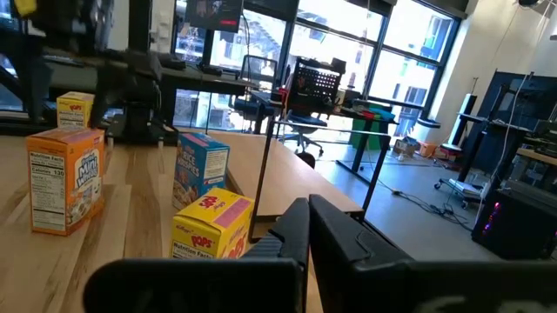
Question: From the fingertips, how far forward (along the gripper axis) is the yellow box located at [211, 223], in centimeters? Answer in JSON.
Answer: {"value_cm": 9.2}

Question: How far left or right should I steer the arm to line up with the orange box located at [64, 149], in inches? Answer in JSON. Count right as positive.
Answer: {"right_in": -9.9}

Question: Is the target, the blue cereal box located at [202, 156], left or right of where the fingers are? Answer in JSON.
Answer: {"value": "left"}

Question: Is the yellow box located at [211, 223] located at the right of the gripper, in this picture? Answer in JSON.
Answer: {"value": false}

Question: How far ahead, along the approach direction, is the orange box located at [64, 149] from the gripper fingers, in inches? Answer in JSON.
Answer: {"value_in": 7.6}

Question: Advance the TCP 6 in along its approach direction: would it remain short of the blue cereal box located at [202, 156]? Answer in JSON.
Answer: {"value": true}

